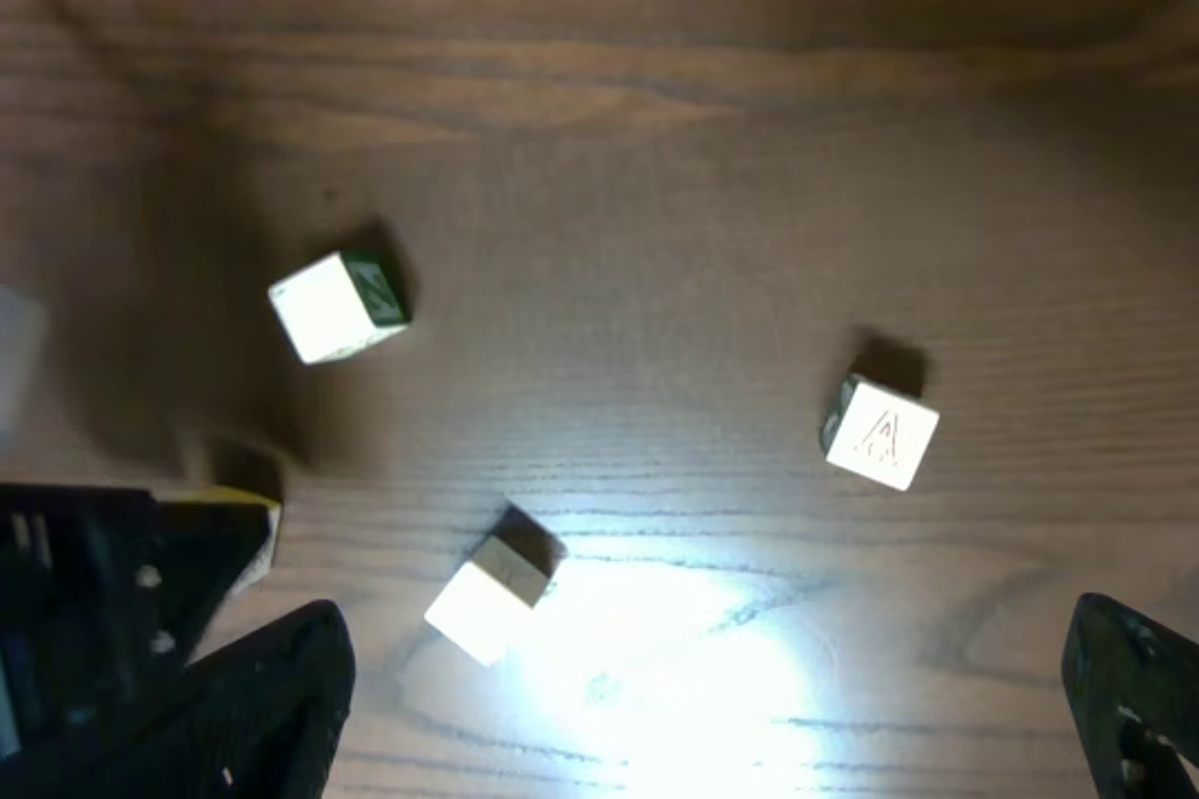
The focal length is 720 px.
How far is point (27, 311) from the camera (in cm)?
29.2
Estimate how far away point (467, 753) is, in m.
0.305
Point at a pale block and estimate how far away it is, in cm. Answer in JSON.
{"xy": [480, 613], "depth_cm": 26.4}
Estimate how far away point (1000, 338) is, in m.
0.270
